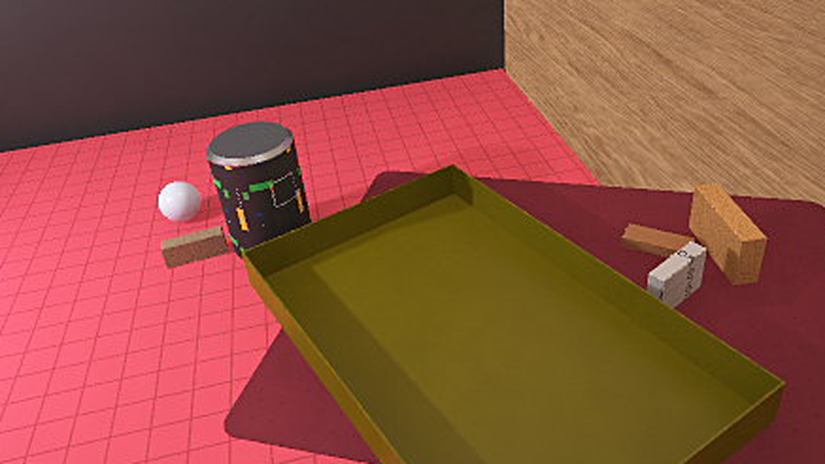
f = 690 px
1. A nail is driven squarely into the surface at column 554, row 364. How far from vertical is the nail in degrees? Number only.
0
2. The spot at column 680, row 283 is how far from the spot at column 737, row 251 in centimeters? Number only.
5.5
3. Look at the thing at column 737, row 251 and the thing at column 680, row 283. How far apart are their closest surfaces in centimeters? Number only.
2.5
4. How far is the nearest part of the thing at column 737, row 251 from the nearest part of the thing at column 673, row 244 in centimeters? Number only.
0.9
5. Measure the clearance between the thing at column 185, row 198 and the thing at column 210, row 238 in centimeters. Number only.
4.6
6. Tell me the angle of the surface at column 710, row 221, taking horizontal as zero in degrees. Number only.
89
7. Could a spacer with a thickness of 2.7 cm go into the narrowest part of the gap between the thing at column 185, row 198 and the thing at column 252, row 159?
Yes.
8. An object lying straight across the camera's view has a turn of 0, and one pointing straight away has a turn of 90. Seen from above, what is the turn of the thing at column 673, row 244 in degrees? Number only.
31
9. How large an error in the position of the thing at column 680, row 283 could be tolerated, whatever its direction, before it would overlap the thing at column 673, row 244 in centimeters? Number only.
2.1
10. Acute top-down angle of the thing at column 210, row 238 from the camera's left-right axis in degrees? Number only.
18
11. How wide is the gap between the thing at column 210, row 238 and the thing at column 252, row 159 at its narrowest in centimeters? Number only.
0.6
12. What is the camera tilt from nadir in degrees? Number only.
54
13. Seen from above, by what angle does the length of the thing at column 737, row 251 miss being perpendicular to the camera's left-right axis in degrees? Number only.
2
